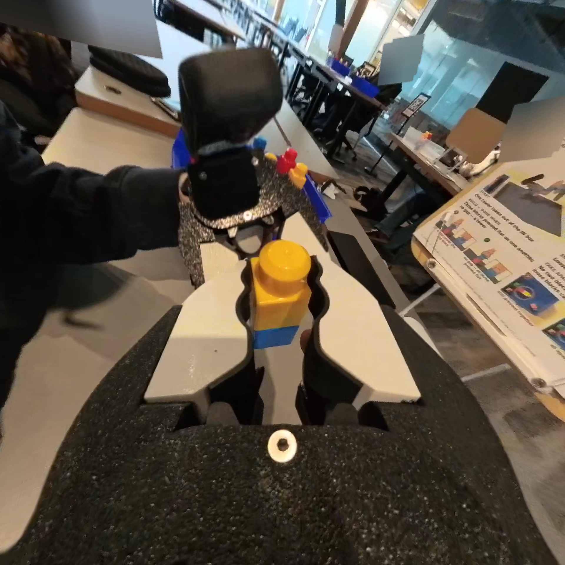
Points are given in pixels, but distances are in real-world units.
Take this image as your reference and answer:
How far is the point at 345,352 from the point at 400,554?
42mm

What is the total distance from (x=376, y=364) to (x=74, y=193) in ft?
1.073

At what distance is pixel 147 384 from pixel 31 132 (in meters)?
1.250

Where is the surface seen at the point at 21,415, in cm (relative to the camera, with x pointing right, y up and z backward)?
(-23.5, -11.9, -21.3)

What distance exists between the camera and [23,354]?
23.9 cm

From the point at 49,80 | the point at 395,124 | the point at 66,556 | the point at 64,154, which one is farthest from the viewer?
the point at 395,124

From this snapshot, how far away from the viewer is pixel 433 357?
7.1cm

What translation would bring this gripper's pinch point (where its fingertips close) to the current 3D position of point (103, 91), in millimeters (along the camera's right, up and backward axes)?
(-423, 442, -419)

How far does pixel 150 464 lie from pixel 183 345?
34 millimetres

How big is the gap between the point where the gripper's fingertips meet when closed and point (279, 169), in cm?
48.2

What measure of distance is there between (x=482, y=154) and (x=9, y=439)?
2.235 metres

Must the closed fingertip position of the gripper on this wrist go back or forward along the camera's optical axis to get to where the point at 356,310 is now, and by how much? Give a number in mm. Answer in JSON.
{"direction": "back", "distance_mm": 53}

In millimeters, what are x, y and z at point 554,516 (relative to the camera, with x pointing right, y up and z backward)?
(1350, -1161, -1175)

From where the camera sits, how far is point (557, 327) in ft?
0.956

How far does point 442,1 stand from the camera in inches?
155.84

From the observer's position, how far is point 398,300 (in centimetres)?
58.1

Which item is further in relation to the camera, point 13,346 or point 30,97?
point 30,97

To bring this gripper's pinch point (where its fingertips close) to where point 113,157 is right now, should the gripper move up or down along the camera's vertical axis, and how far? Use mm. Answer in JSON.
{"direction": "up", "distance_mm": 239}

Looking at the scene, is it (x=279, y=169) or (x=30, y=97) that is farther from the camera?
(x=30, y=97)

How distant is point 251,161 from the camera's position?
0.587 ft

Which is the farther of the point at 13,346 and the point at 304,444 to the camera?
the point at 13,346

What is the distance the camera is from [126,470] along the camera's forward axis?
45 mm

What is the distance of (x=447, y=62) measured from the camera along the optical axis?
12.841 feet

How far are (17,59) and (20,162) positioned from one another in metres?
1.016

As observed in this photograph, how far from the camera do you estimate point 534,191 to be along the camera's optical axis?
12.63 inches

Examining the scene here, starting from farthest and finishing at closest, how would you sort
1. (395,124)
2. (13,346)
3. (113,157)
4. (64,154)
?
(395,124)
(113,157)
(64,154)
(13,346)

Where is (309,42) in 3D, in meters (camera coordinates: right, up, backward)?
(0.528, 4.703, -4.651)
